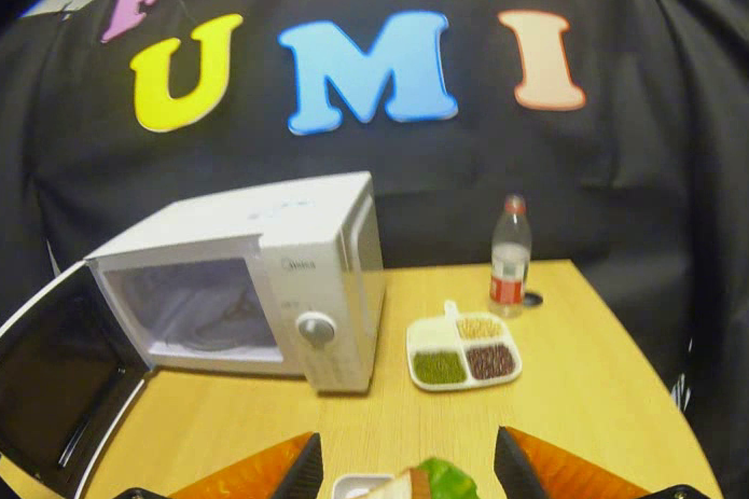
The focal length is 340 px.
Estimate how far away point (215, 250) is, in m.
0.341
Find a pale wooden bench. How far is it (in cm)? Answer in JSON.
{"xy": [574, 382], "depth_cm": 41.5}
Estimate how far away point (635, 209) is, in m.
0.650
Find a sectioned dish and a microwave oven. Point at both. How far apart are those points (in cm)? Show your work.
Sectioned dish: at (463, 352), depth ≈ 48.0 cm
Microwave oven: at (316, 252), depth ≈ 32.1 cm
Difference across the image ≈ 22.1 cm
Depth difference = 48.0 − 32.1 = 15.9 cm
Distance = √(difference across the image² + depth difference²) = √(22.1² + 15.9²) = 27.2 cm
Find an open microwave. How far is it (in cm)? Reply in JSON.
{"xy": [251, 274], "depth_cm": 34.9}
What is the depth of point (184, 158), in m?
0.604
